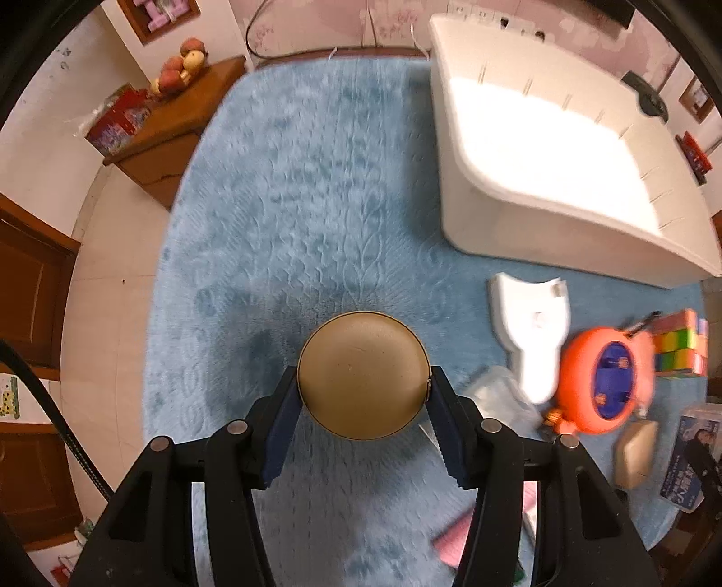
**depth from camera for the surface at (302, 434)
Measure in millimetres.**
175 millimetres.

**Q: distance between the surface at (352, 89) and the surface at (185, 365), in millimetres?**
324 millimetres.

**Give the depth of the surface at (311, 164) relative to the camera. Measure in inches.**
8.7 inches.

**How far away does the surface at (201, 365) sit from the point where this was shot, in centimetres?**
19.1 centimetres.

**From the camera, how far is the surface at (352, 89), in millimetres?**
244 millimetres.

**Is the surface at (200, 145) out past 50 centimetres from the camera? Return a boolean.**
False

